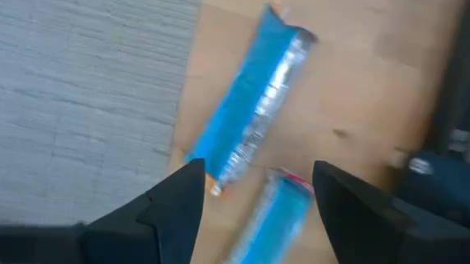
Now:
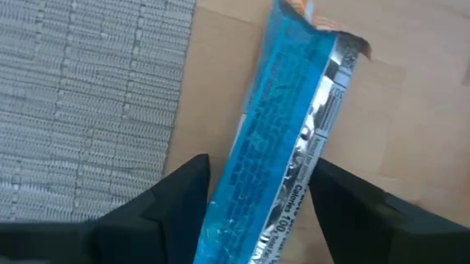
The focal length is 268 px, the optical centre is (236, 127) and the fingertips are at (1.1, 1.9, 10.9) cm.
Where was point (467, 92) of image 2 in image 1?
[377, 60]
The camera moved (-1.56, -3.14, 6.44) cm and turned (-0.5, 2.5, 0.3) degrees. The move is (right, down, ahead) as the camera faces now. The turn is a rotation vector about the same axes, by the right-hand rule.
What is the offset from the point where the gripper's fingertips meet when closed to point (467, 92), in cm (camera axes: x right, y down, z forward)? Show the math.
Match in image 1: (377, 60)
Lens distortion: small
With the camera's turn undone = (377, 60) rotated by (0.5, -2.5, -0.3) degrees = (362, 58)
Disparity in x = 362 - 467 = -105 px
Pixels from centre = 362 - 236 = 126 px
Depth = (focal length × move right - pixels from centre × move ahead) / disparity = (268 × (-1.56) - 126 × 6.44) / (-105) = (-418.08 - 811.44) / (-105) = -1229.52 / (-105) = 11.7 cm
Right of the camera = (x - centre x) × depth / focal length = (467 - 236) × 11.7 / 268 = 10.1 cm
Down from the camera = (y - centre y) × depth / focal length = (92 - 127) × 11.7 / 268 = -1.5 cm
From the fingertips = (right, down, depth) - fingertips = (10.1, -1.5, 11.7) - (1.1, 1.9, 10.9) = (9.0, -3.4, 0.8) cm
Between the fingers? no
